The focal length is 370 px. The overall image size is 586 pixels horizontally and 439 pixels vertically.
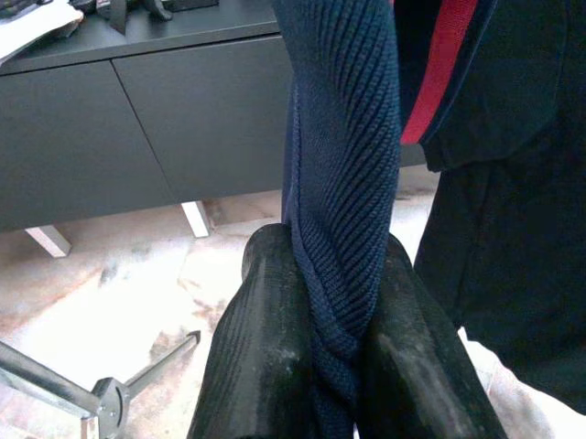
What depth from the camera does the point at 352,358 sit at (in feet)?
0.203

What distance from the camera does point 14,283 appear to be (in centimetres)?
94.6

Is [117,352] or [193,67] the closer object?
[193,67]

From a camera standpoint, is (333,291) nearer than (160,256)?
Yes

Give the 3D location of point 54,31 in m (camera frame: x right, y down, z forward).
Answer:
(-0.369, -0.291, 0.563)

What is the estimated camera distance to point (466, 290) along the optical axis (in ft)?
1.595

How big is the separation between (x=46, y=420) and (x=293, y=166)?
2.944 ft

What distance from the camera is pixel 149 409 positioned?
2.350ft

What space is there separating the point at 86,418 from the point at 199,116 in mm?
456

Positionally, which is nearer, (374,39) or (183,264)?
(374,39)

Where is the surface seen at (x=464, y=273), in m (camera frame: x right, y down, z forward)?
(0.219, 0.068, 0.476)

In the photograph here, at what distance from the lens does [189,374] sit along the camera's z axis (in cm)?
76.0

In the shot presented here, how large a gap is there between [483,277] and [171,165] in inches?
22.25

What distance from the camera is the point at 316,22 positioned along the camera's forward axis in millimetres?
57

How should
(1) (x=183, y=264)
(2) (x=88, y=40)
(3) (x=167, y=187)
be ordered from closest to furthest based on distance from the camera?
(2) (x=88, y=40) < (3) (x=167, y=187) < (1) (x=183, y=264)

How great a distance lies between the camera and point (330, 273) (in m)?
0.063

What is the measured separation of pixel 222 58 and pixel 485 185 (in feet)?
1.334

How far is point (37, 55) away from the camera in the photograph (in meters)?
0.538

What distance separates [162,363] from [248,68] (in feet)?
1.626

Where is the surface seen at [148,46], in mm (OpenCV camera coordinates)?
(-214, -255, 536)

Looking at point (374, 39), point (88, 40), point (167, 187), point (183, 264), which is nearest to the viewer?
point (374, 39)

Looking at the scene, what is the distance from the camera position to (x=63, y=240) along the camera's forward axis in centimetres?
97.6
